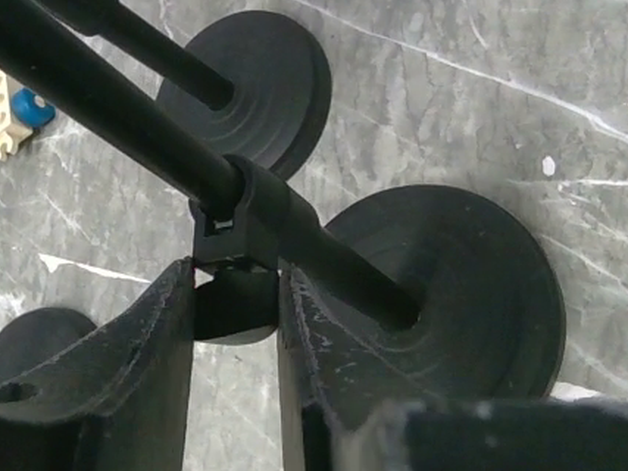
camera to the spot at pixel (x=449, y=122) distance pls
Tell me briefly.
From the lens, the spot at pixel (x=449, y=122) is about 11.4 in away.

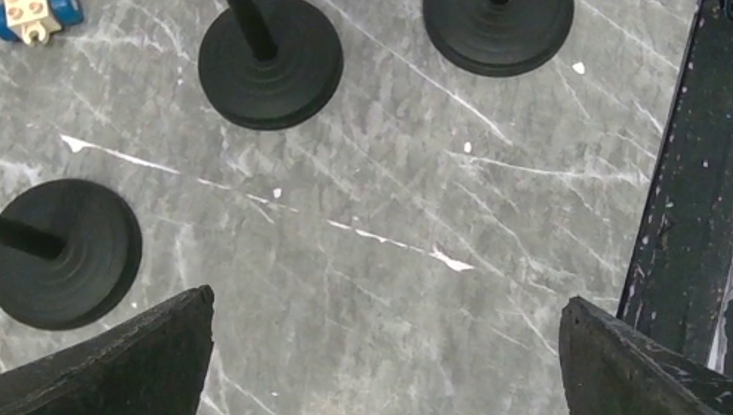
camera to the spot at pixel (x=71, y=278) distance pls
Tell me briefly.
From the lens, the spot at pixel (x=71, y=278) is about 18.0 in away.

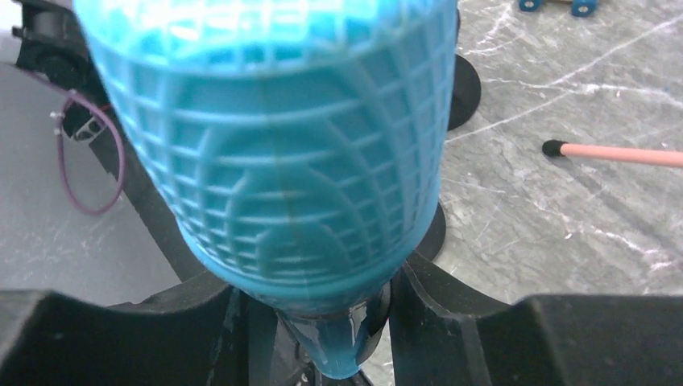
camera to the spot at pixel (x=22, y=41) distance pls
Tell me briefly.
From the lens, the spot at pixel (x=22, y=41) is about 15.7 in away.

